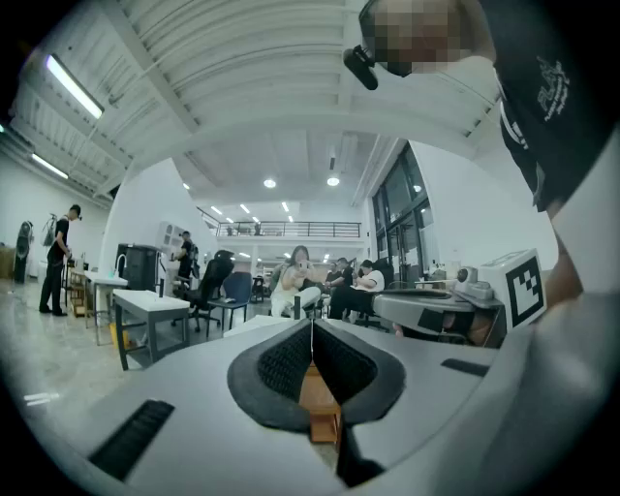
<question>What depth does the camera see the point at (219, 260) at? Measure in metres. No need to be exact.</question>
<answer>1.61 m from the camera.</answer>
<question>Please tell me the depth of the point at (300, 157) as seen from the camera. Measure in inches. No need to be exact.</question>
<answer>About 171 in from the camera.</answer>
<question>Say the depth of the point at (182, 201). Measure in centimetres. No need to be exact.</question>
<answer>Close to 309 cm.</answer>
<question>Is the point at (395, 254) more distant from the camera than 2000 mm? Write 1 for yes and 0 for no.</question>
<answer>1</answer>
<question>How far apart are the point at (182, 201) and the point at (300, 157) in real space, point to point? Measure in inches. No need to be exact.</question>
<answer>I get 149 in.</answer>
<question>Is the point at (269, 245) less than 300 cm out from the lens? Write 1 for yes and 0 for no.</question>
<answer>0</answer>
